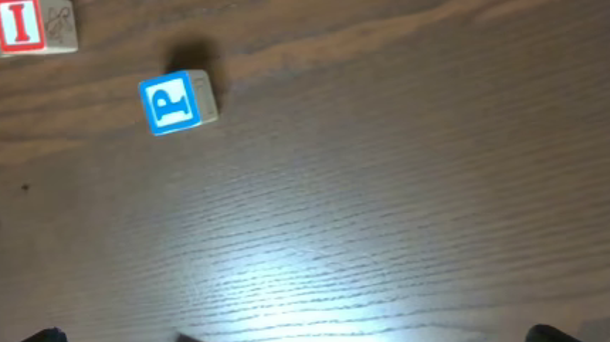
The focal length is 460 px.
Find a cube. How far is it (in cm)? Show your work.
Position in the image: (178, 97)
Edge pixels: (146, 110), (211, 91)
Apparent size = √((211 - 146)² + (110 - 91)²) = 68 px
Real size ≈ 3.8 cm
Depth = focal length × real size / apparent size = 460 × 3.8 / 68 = 25.7 cm
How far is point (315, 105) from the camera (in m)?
0.26
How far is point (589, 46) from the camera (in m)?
0.23
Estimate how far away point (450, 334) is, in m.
0.28
